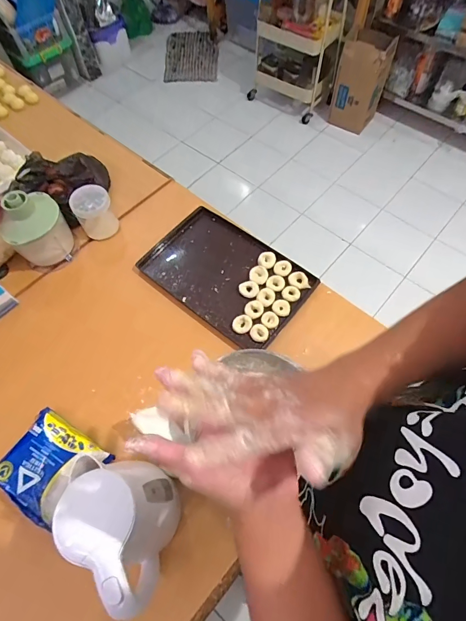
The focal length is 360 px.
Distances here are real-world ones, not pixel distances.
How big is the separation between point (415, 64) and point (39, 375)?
228.3 centimetres

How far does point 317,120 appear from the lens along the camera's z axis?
2004 millimetres

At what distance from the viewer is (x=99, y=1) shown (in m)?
2.048

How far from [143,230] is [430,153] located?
5.894ft

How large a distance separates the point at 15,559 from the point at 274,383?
595mm

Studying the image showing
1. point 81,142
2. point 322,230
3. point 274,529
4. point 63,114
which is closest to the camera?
point 274,529

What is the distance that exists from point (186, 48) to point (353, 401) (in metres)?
2.575

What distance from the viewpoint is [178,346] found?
0.749 m

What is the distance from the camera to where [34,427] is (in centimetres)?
64.1

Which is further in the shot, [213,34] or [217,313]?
[213,34]

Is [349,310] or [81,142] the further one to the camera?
[81,142]

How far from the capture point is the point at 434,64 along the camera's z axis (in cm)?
180.8

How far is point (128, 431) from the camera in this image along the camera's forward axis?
27.36 inches

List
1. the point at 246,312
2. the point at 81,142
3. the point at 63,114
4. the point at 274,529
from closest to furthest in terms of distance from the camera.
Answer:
the point at 274,529
the point at 246,312
the point at 81,142
the point at 63,114

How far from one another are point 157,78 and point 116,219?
1.661 metres

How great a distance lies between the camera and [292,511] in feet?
0.928

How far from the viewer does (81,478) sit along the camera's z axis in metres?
0.465

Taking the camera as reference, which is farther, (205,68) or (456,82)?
(205,68)

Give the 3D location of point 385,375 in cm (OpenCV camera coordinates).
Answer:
(13.5, 5.8, 31.6)

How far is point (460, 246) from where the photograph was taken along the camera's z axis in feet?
5.573

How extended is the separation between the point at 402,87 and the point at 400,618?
7.845 feet

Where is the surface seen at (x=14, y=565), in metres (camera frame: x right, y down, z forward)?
(-0.358, 0.418, 0.586)

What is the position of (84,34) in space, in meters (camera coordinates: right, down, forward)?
(-0.810, -1.502, 1.946)
